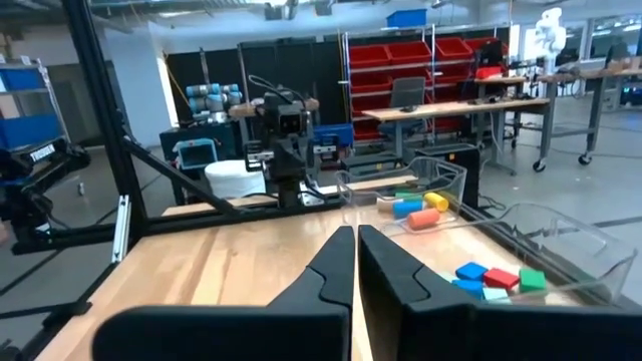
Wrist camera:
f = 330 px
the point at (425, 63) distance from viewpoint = 3.96 m
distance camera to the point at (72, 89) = 4.21 m
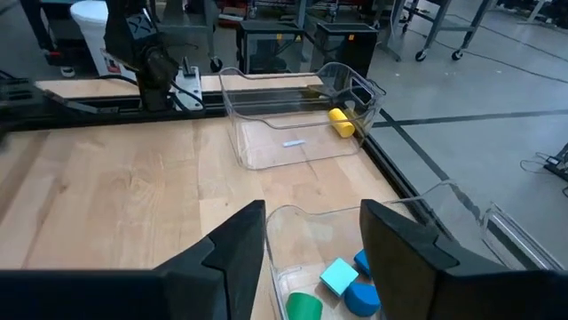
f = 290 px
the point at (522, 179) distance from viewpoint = 1.92 m
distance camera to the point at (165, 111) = 0.54 m
